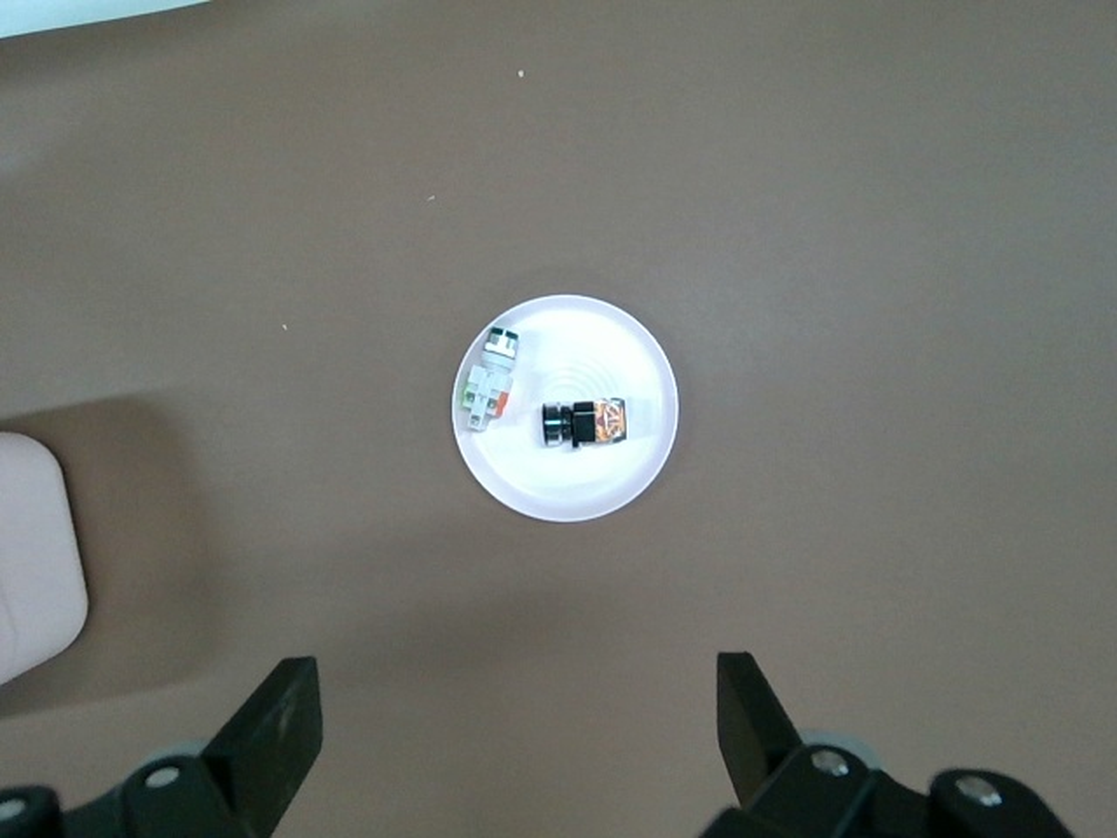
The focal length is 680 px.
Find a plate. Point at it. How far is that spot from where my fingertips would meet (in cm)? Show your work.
Where the fingertips would meet: pixel (518, 667), depth ~ 16.4 cm
Plate: pixel (562, 493), depth ~ 56.4 cm
Ahead = object depth - fingertip depth = 56.4 - 16.4 = 40.0 cm
Right of the fingertips ~ 1.1 cm
Down from the fingertips ~ 0.0 cm
Total distance = sqrt(ahead**2 + right**2 + down**2) = sqrt(40.0**2 + 1.1**2 + 0.0**2) = 40.0 cm
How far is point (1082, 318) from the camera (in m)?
0.540
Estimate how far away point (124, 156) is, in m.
0.580
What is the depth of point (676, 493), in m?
0.561
